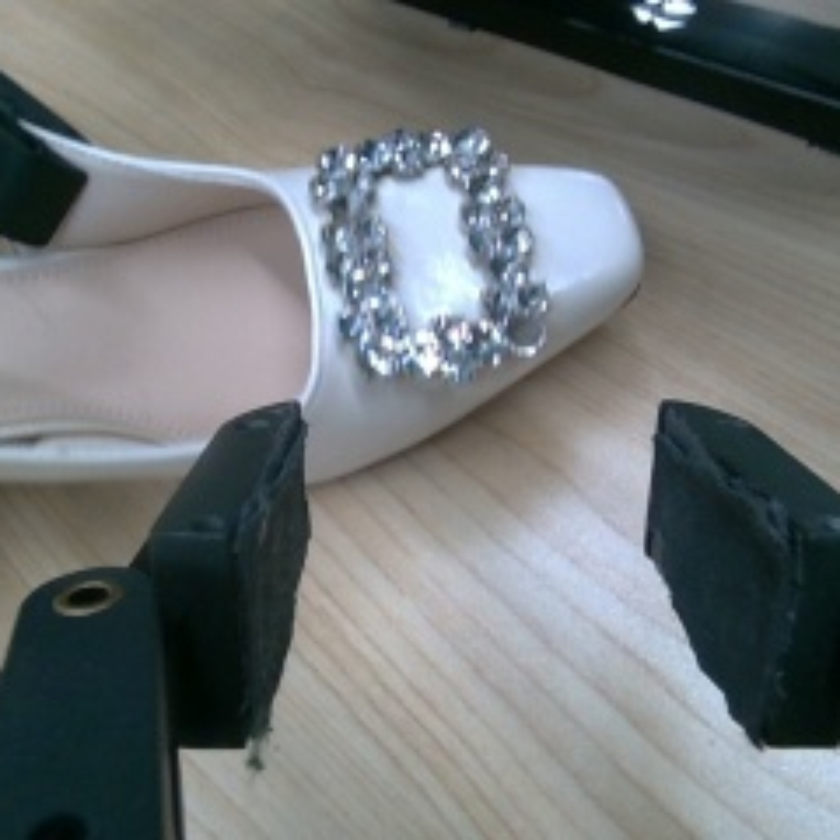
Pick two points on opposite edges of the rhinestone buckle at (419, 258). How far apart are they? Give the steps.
Physical size ~ 4.1 cm
Edges: (331, 282), (527, 230)
Size in pixels = sqrt((527 - 331)**2 + (282 - 230)**2) = 203 px
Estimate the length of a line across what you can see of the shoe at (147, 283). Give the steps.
Physical size ~ 7.0 cm
Edges: (133, 158), (170, 475)
Size in pixels = sqrt((170 - 133)**2 + (475 - 158)**2) = 319 px
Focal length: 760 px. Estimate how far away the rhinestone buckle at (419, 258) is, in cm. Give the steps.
Depth = focal length * physical size / size in pixels = 760 * 4.1 / 203 = 15.3 cm
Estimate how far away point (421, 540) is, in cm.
17.1
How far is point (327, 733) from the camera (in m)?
0.155
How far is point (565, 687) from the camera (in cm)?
14.9
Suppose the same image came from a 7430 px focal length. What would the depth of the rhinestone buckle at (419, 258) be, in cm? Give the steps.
Depth = focal length * physical size / size in pixels = 7430 * 4.1 / 203 = 150.1 cm
